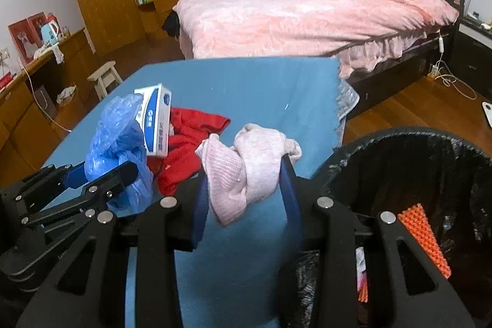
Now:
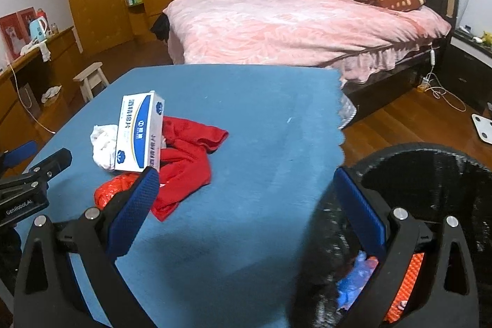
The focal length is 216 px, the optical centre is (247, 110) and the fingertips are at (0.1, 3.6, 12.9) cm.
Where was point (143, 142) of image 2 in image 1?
[152, 129]
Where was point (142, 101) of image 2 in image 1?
[151, 93]
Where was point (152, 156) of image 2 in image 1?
[161, 141]
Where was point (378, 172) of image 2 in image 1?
[369, 154]
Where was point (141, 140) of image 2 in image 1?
[151, 128]
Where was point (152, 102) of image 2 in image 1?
[160, 94]
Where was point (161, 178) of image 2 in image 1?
[168, 161]
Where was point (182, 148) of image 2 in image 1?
[188, 134]
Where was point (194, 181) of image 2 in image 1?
[197, 163]
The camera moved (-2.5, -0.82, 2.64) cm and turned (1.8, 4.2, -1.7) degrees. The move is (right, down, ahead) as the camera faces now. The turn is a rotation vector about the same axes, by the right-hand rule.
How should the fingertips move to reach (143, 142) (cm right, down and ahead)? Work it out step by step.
Match in image 1: (152, 129)
Lens distortion: too large to triangulate
Depth by eye: about 23.8 cm
Right of the camera: about -12.6 cm
Down from the camera: about 3.9 cm
From the fingertips = (right, down, depth) - fingertips = (-12.6, 3.9, 23.8) - (0.1, 3.6, 12.9) = (-12.7, 0.3, 10.9) cm
Would the fingertips close on that exact spot? no
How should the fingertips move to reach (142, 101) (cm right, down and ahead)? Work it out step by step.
Match in image 1: (151, 93)
Lens distortion: too large to triangulate
Depth by eye: about 25.7 cm
Right of the camera: about -13.6 cm
Down from the camera: about -1.2 cm
From the fingertips = (right, down, depth) - fingertips = (-13.6, -1.2, 25.7) - (0.1, 3.6, 12.9) = (-13.7, -4.8, 12.8) cm
Would the fingertips close on that exact spot? no
